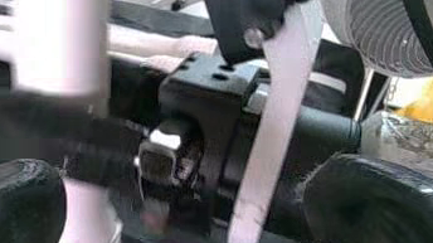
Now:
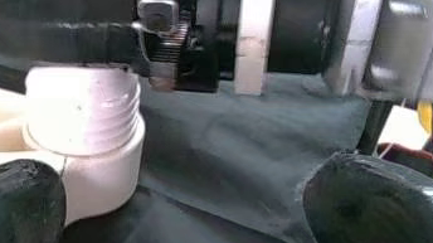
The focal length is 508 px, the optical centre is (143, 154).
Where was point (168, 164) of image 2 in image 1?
hidden
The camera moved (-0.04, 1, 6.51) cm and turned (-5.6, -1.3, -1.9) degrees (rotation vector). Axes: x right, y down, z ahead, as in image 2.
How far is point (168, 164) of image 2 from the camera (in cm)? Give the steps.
In image 1: hidden, so can't triangulate
Estimated depth ≈ 31.4 cm
